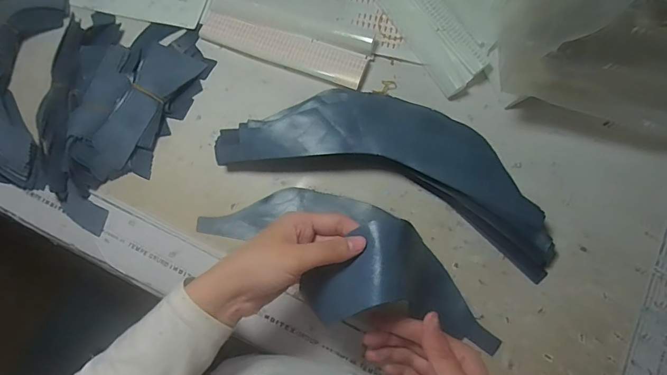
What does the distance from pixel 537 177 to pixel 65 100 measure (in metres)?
0.533

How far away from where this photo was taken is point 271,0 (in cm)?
52.5

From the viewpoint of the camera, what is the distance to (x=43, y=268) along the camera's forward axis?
1355 mm

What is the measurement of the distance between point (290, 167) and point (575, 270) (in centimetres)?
33.0

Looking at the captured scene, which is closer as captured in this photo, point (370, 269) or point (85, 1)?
point (370, 269)

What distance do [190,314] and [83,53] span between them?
347 mm

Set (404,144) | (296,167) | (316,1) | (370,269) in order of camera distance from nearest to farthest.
(370,269), (404,144), (296,167), (316,1)

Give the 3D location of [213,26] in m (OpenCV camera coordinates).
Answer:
(-0.145, -0.195, 0.504)

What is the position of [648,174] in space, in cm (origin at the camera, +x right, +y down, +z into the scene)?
(35.6, -1.5, 47.1)

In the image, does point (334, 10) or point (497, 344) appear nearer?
point (497, 344)

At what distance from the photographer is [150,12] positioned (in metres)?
0.521

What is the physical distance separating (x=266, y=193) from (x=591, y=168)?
1.213 feet

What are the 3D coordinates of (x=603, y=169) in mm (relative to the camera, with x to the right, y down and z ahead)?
(306, -21, 472)

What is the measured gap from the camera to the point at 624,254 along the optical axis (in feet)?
1.468

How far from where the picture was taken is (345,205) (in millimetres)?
463

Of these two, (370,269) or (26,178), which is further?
(26,178)

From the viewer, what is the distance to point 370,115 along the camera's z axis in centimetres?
43.4

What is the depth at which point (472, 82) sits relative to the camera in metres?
0.500

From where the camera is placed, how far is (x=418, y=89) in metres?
0.496

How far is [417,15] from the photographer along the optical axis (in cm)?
48.7

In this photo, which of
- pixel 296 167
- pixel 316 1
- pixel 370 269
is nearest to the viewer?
pixel 370 269

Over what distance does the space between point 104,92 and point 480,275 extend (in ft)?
1.490

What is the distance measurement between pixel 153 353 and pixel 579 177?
1.510 feet
